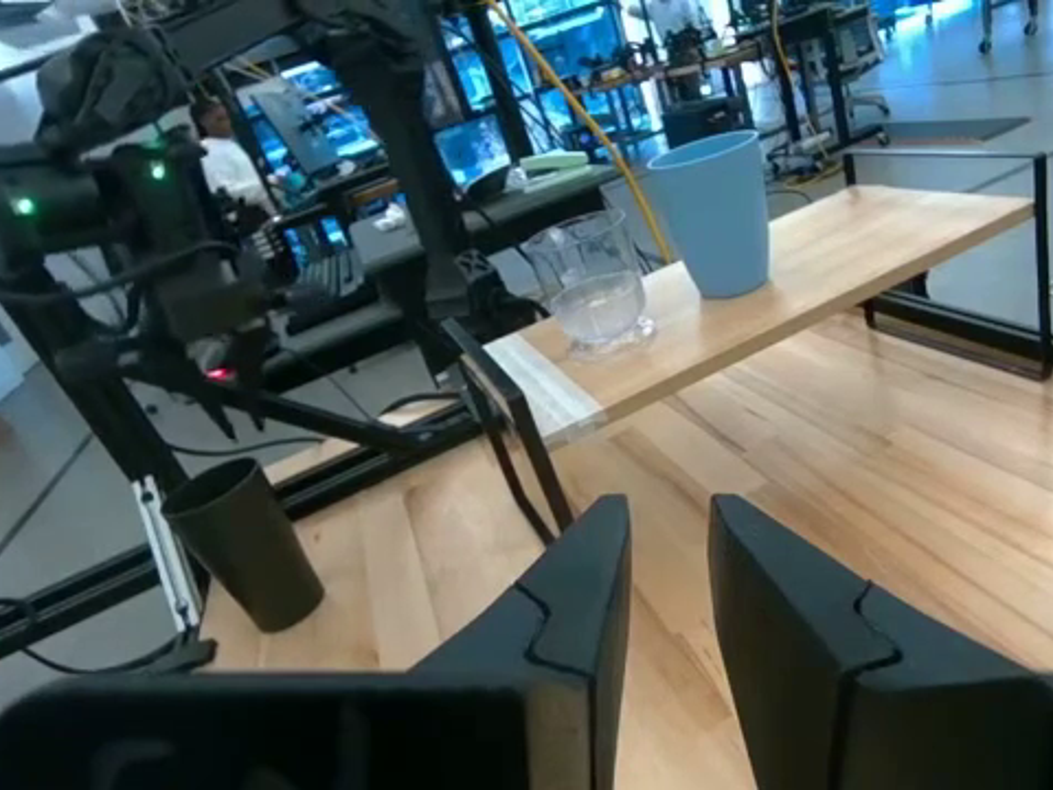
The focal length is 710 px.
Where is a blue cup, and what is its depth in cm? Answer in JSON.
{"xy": [707, 174], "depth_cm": 47.4}
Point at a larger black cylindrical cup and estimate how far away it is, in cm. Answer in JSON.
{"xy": [224, 512], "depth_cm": 52.7}
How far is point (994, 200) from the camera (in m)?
0.534
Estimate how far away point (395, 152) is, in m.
0.686
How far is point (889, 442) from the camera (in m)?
0.559
